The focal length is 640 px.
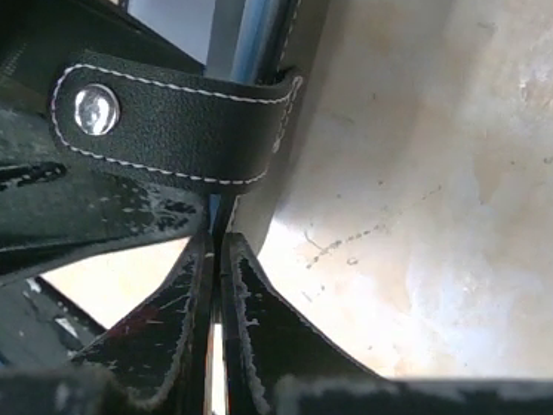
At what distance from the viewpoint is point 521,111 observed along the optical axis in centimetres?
17.6

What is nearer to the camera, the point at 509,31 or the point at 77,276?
the point at 509,31

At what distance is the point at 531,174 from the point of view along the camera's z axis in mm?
179

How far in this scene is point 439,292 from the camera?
0.202 m

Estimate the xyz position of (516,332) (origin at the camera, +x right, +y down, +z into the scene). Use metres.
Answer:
(0.069, 0.036, 0.192)

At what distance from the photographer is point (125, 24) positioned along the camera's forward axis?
0.578ft

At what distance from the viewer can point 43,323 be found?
322mm

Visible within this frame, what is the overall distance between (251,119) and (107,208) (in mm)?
44

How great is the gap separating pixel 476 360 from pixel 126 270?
0.150 m

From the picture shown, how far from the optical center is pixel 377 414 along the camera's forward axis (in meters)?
0.034

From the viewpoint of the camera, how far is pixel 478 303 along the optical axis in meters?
0.196

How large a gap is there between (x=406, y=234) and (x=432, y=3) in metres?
0.070

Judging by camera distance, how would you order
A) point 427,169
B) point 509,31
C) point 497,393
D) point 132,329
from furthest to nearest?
1. point 427,169
2. point 509,31
3. point 132,329
4. point 497,393

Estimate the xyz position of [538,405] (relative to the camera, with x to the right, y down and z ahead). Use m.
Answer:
(0.013, 0.010, 0.035)

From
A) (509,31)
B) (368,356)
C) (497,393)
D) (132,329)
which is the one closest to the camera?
(497,393)

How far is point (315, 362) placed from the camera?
3.15 inches

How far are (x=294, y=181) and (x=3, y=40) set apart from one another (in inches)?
4.06

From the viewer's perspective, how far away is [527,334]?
0.190 meters

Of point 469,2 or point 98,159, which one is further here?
point 469,2

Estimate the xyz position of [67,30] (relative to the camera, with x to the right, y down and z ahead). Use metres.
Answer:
(-0.059, -0.050, 0.174)

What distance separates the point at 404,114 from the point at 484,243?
4.4cm

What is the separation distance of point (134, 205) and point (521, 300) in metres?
0.115
